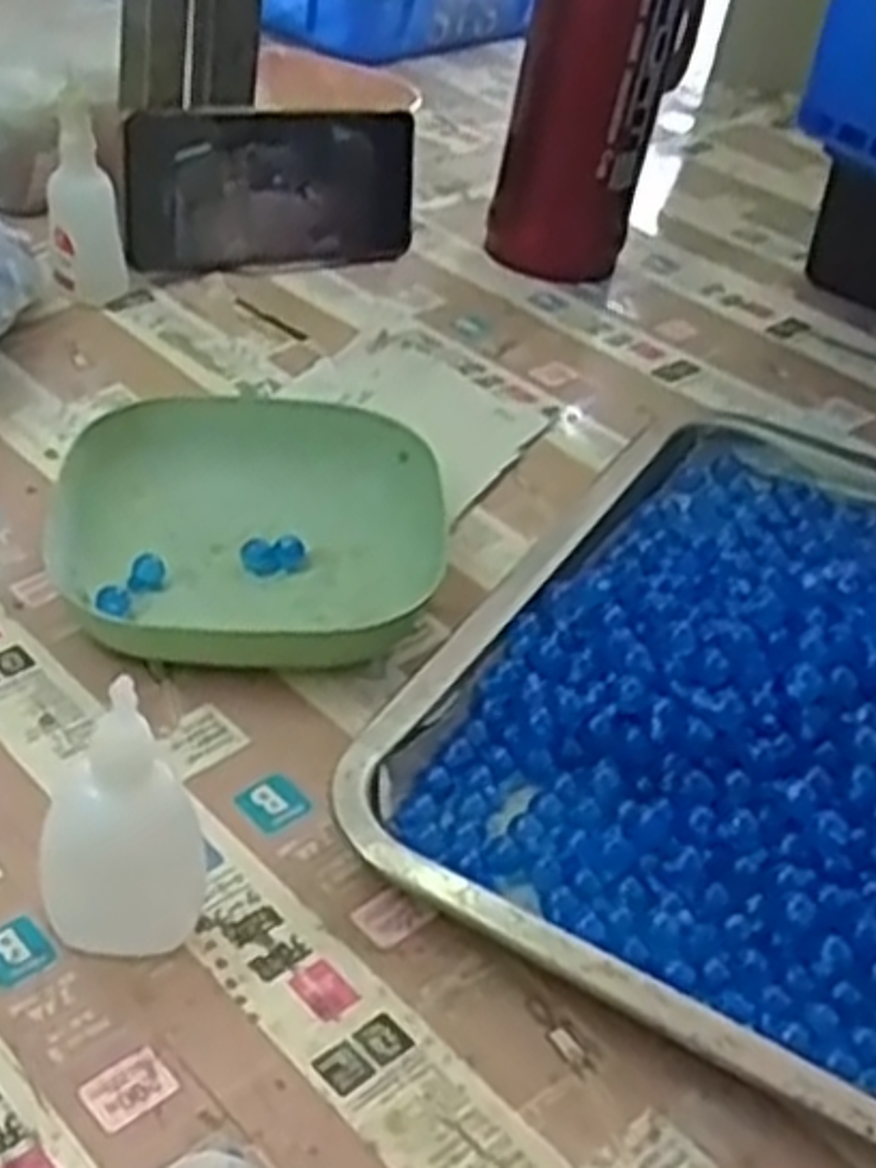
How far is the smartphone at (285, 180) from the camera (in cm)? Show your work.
Edge pixels: (124, 191), (412, 188)
True size parallel to the image plane ≈ 14.9 cm
Apparent size = √((412 - 124)² + (191 - 188)²) = 288 px
Focal length ≈ 1430 px
Depth = focal length · true size / apparent size = 1430 · 14.9 / 288 = 74.0 cm
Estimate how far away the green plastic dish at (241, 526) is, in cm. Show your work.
Edge pixels: (44, 531), (447, 531)
True size parallel to the image plane ≈ 15.5 cm
Apparent size = 447 - 44 = 403 px
Depth = focal length · true size / apparent size = 1430 · 15.5 / 403 = 55.0 cm
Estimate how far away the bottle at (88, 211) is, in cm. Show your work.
Edge pixels: (64, 91), (102, 306)
True size parallel to the image plane ≈ 10.5 cm
Apparent size = √((102 - 64)² + (306 - 91)²) = 218 px
Depth = focal length · true size / apparent size = 1430 · 10.5 / 218 = 68.9 cm
